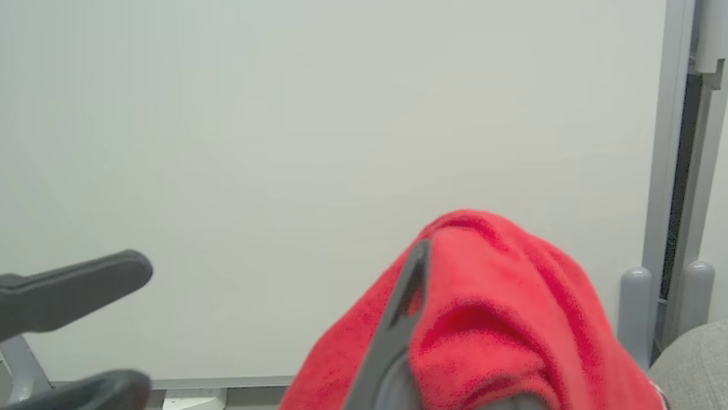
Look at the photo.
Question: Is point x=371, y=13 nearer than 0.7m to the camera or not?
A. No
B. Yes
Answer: B

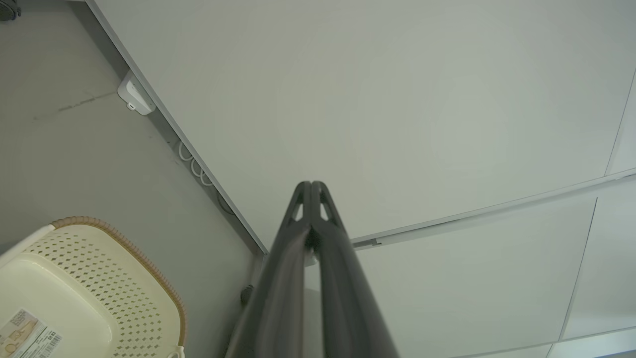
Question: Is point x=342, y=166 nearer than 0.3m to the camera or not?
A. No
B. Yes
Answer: A

